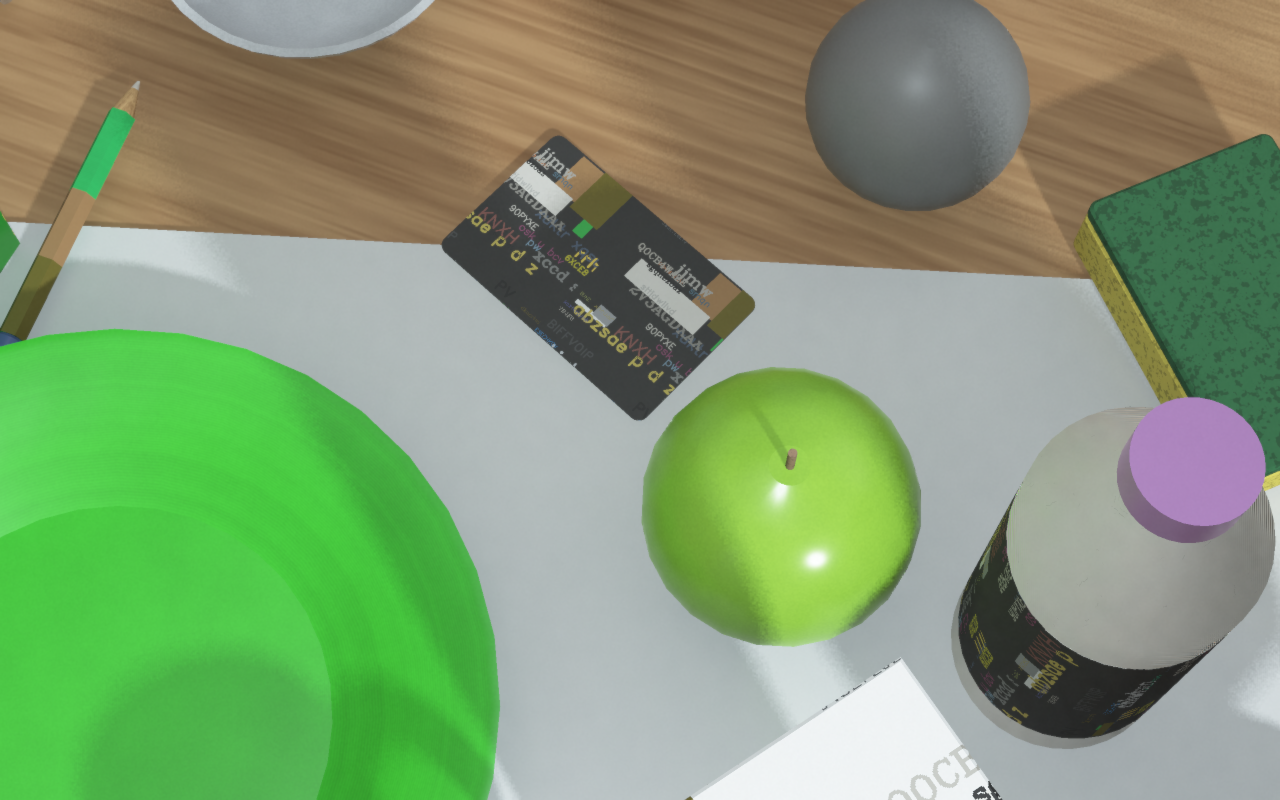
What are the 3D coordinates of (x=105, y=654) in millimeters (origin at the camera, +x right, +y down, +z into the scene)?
(-154, 73, 624)

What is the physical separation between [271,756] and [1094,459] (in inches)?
9.89

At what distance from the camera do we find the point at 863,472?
22.76 inches

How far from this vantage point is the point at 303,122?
0.691 metres

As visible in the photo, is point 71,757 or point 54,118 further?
point 54,118

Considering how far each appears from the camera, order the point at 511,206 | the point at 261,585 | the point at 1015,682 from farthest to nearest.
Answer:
1. the point at 511,206
2. the point at 261,585
3. the point at 1015,682

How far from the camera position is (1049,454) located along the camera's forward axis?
0.527 meters

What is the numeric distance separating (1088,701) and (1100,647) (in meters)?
0.050

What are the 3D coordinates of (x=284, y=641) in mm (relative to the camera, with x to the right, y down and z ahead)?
(-102, 70, 626)

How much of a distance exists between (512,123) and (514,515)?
0.431ft

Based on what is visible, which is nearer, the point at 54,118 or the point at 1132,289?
the point at 1132,289

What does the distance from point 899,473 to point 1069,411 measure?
3.69 inches

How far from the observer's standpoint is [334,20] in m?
0.700

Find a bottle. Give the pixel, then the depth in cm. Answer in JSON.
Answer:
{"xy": [1115, 570], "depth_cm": 50.2}

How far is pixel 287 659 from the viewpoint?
62.4cm

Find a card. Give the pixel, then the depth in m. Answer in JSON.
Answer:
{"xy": [598, 277], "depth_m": 0.670}

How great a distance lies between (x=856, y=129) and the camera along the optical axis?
0.634 m

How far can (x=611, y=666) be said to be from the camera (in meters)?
0.628

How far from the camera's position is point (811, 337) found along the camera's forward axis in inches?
26.18
